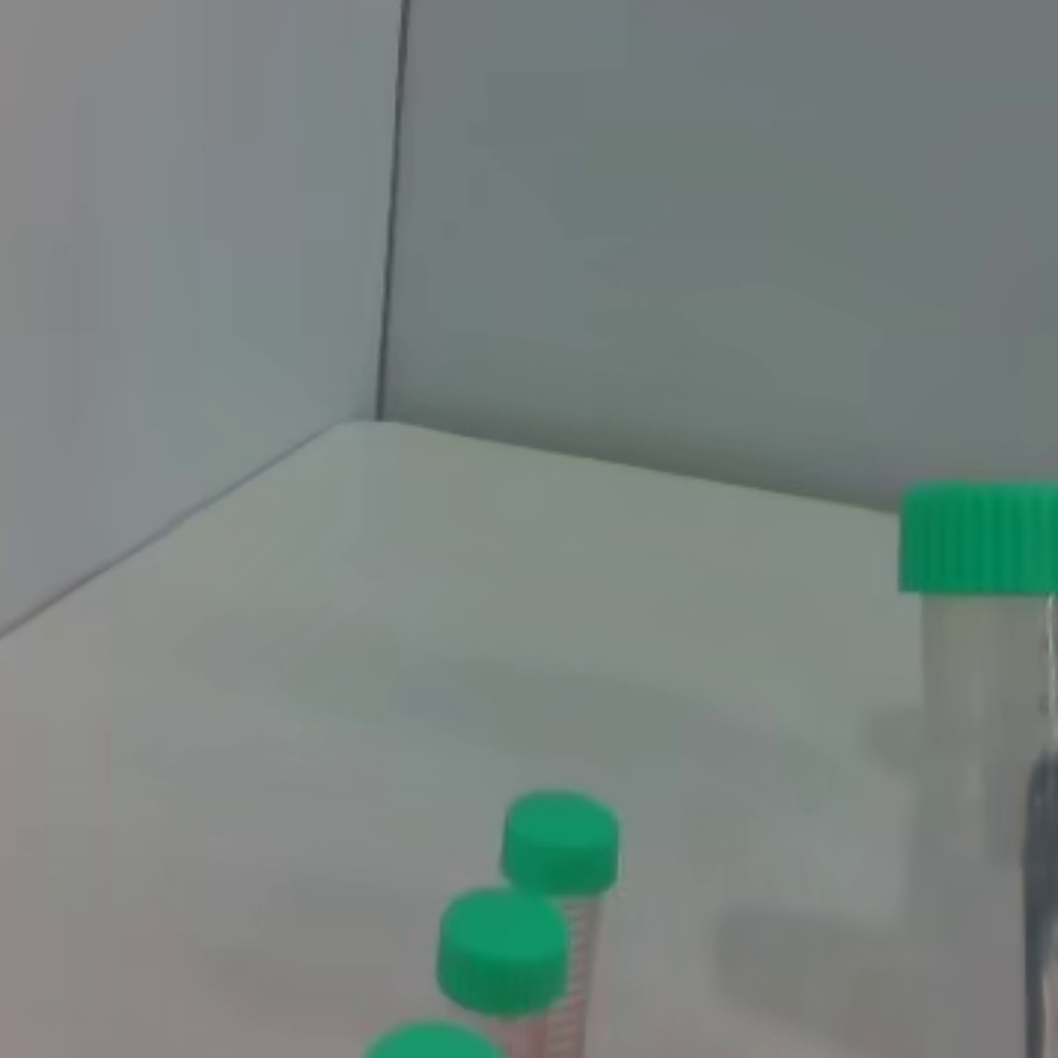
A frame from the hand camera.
Measure the width of the cap at [503, 937] from the image.
-> 0.020 meters
Estimate the camera's range to the cap at [503, 937].
A) 0.284 meters
B) 0.562 meters
-> A) 0.284 meters
